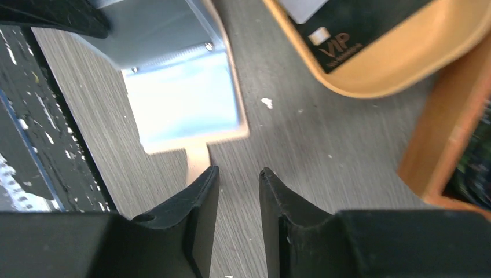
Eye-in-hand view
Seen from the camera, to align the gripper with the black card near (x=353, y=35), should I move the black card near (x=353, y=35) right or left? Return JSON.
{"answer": "left"}
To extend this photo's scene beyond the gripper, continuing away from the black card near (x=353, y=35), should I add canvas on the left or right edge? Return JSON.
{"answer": "left"}
